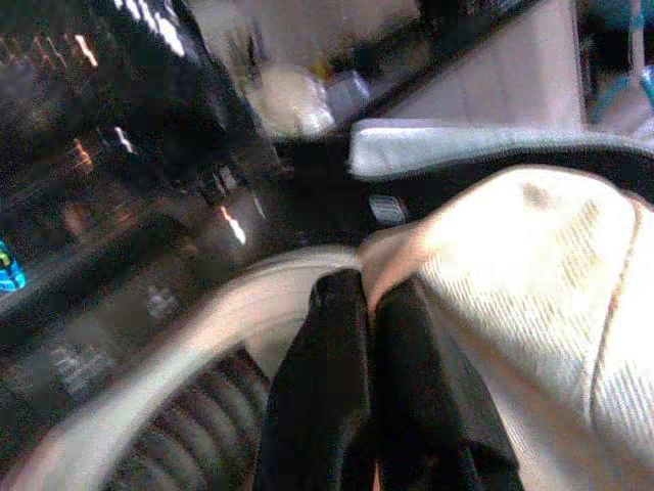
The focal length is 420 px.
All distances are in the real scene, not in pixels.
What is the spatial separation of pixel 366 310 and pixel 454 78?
36.55 inches

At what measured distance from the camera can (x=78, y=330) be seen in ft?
1.269

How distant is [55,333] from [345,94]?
72.5 centimetres

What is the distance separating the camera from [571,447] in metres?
0.075

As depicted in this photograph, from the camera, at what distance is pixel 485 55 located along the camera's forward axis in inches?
35.94

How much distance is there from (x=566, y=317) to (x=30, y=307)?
0.421 metres

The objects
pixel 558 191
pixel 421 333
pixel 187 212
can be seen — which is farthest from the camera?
pixel 187 212

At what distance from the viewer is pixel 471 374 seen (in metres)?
0.067

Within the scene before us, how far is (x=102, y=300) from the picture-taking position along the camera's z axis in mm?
394

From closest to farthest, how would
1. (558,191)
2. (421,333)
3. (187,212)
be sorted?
1. (421,333)
2. (558,191)
3. (187,212)

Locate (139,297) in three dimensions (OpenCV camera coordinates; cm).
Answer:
(-19.0, 5.1, 41.2)

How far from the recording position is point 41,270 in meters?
0.364

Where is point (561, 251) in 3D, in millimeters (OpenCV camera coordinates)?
(47, 1, 84)

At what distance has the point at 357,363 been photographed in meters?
0.064

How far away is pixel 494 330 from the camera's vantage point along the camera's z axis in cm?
8.0

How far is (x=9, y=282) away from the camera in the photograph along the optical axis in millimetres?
354

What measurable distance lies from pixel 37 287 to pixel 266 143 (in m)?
0.252

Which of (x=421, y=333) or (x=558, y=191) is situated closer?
(x=421, y=333)

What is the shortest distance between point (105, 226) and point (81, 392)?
16.2 cm

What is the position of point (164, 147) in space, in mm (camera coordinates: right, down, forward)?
(-162, -95, 402)

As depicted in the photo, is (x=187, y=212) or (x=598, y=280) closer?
(x=598, y=280)

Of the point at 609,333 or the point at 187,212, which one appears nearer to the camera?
the point at 609,333
